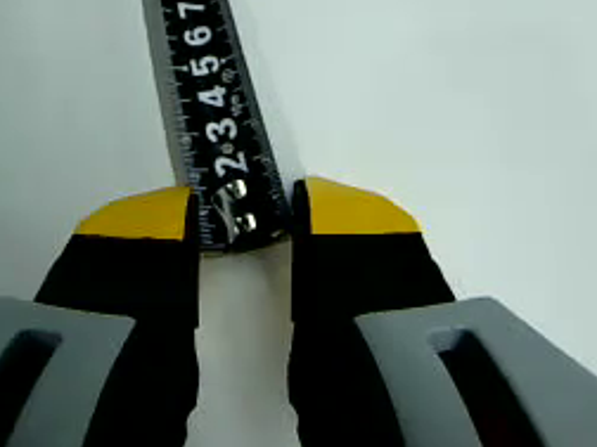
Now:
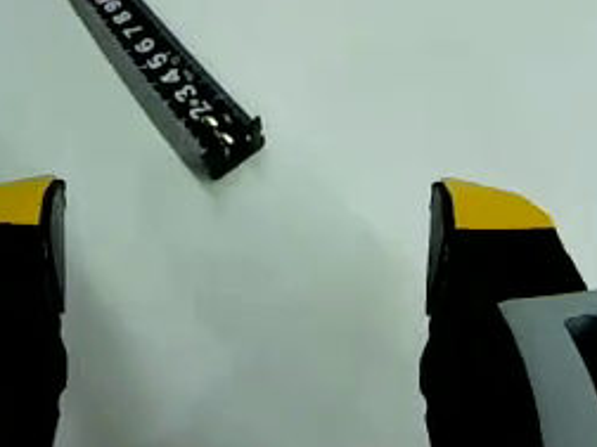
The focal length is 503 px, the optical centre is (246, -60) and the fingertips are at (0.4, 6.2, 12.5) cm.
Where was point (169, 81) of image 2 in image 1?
[207, 102]
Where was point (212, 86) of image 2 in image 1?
[258, 135]
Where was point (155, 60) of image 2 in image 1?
[202, 63]
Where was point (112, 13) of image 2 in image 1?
out of view
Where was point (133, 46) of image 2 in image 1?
[183, 31]
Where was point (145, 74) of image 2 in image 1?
[180, 76]
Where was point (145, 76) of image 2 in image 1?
[178, 78]
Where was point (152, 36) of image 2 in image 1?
[212, 26]
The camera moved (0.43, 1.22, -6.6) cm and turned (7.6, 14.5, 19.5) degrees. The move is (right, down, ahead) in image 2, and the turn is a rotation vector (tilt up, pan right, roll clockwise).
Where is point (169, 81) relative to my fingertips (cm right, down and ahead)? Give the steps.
Same point in image 1: (207, 102)
Lens distortion: small
Without the rotation = (207, 102) rotated by (-7.6, -14.5, -19.5) degrees = (146, 214)
Parallax in y = 214 - 81 = 133 px
Pixels from centre = 214 - (-60) = 274 px
Depth = (focal length · move down - pixels from centre · move ahead) / parallax = (503 · 1.22 - 274 · (-6.6)) / 133 = (613.66 - (-1808.4)) / 133 = 2422.06 / 133 = 18.2 cm
Right of the camera ≈ -2.9 cm
Down from the camera ≈ 5.3 cm
Offset = (right, down, depth) - fingertips = (-2.9, 5.3, 18.2) - (0.4, 6.2, 12.5) = (-3.3, -0.9, 5.7) cm
If I closed now, would that point be between the fingertips? no
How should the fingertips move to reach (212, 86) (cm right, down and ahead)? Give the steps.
Same point in image 1: (258, 135)
Lens distortion: small
Without the rotation = (258, 135) rotated by (-7.6, -14.5, -19.5) degrees = (210, 223)
Parallax in y = 223 - 86 = 137 px
Pixels from centre = 223 - (-60) = 283 px
Depth = (focal length · move down - pixels from centre · move ahead) / parallax = (503 · 1.22 - 283 · (-6.6)) / 137 = (613.66 - (-1867.8)) / 137 = 2481.46 / 137 = 18.1 cm
Right of the camera ≈ -1.3 cm
Down from the camera ≈ 5.4 cm
Offset = (right, down, depth) - fingertips = (-1.3, 5.4, 18.1) - (0.4, 6.2, 12.5) = (-1.7, -0.8, 5.6) cm
If I closed now, would that point be between the fingertips? no
